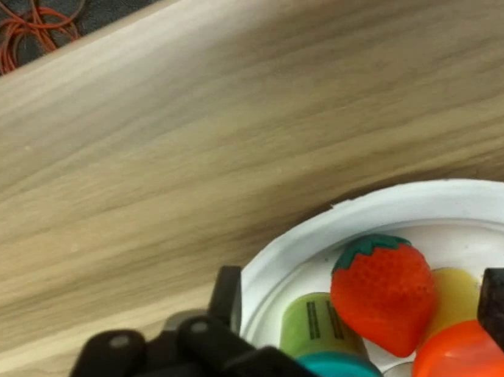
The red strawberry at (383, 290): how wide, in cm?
about 4.3 centimetres
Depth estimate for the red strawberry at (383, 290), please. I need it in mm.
about 174 millimetres
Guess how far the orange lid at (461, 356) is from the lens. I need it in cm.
about 16.1 centimetres
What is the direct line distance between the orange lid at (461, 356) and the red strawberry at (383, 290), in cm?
about 3.6 centimetres
